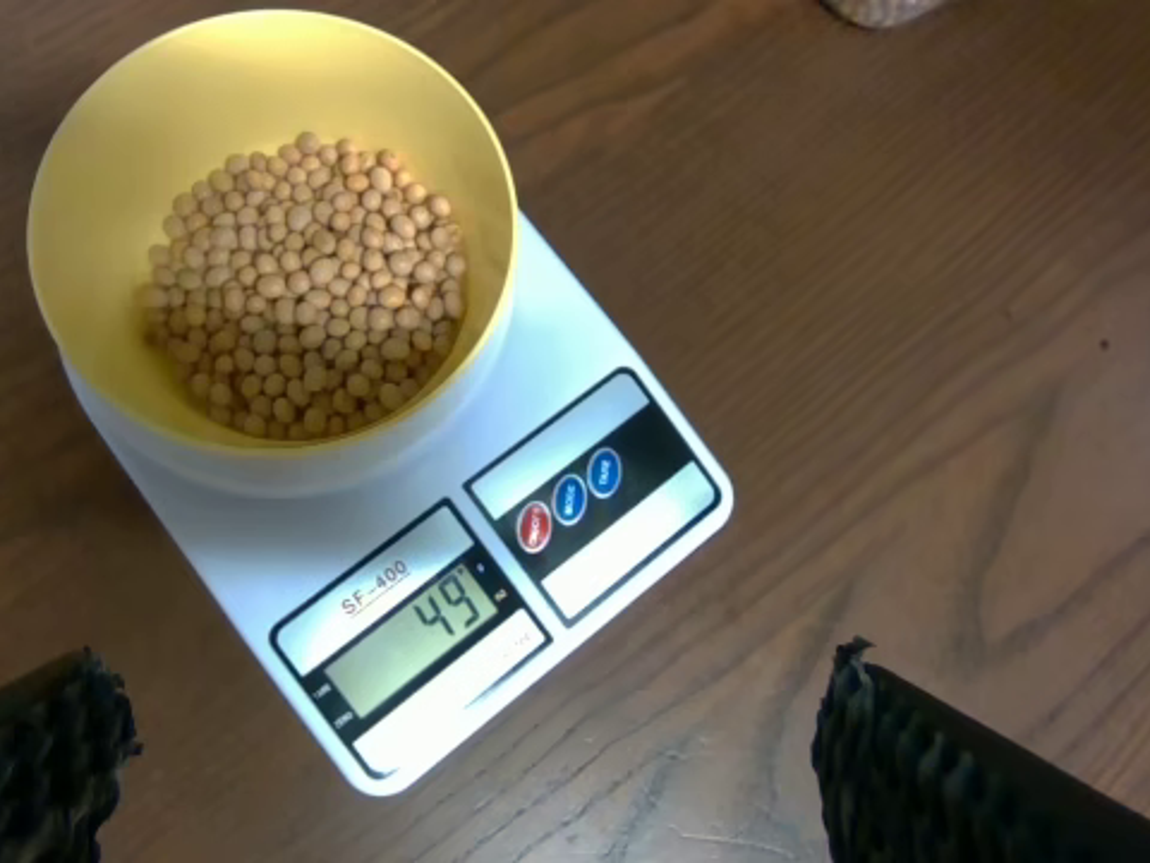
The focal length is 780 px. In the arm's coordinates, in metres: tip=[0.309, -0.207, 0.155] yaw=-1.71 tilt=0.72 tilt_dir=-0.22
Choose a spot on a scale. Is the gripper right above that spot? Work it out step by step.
Scale: at (640, 564)
Where the gripper would land: (438, 668)
Offset right in the image ≈ 0.063 m
Offset up in the image ≈ 0.032 m
Image right, in the arm's axes = (cos(yaw), sin(yaw)) = (cos(-1.71), sin(-1.71)) = (-0.139, -0.990)
Image up, in the arm's axes = (-sin(yaw), cos(yaw)) = (0.990, -0.139)
Move = offset right · image right + offset up · image up = 0.063 · (-0.139, -0.990) + 0.032 · (0.990, -0.139) = (0.023, -0.067) m
Goal = tip + move = (0.309, -0.207) + (0.023, -0.067) = (0.332, -0.274) m
Length of the move = √(0.023² + (-0.067)²) = 0.071 m
Lined up (within 0.02 m)? 0.071 ≥ 0.02, so no
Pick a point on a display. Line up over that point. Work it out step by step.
Display: at (425, 629)
Where the gripper would land: (438, 668)
Offset right in the image ≈ -0.005 m
Offset up in the image ≈ 0.011 m
Image right, in the arm's axes = (cos(yaw), sin(yaw)) = (cos(-1.71), sin(-1.71)) = (-0.139, -0.990)
Image up, in the arm's axes = (-sin(yaw), cos(yaw)) = (0.990, -0.139)
Move = offset right · image right + offset up · image up = -0.005 · (-0.139, -0.990) + 0.011 · (0.990, -0.139) = (0.012, 0.003) m
Goal = tip + move = (0.309, -0.207) + (0.012, 0.003) = (0.321, -0.204) m
Length of the move = √(0.012² + 0.003²) = 0.012 m
Lined up to begin with (within 0.02 m)? 0.012 < 0.02, so yes
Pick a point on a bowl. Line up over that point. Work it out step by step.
Bowl: at (89, 145)
Where the gripper would land: (438, 668)
Offset right in the image ≈ -0.095 m
Offset up in the image ≈ 0.128 m
Image right, in the arm's axes = (cos(yaw), sin(yaw)) = (cos(-1.71), sin(-1.71)) = (-0.139, -0.990)
Image up, in the arm's axes = (-sin(yaw), cos(yaw)) = (0.990, -0.139)
Move = offset right · image right + offset up · image up = -0.095 · (-0.139, -0.990) + 0.128 · (0.990, -0.139) = (0.140, 0.076) m
Goal = tip + move = (0.309, -0.207) + (0.140, 0.076) = (0.449, -0.131) m
Length of the move = √(0.140² + 0.076²) = 0.159 m
Lined up to begin with (within 0.02 m)? 0.159 ≥ 0.02, so no
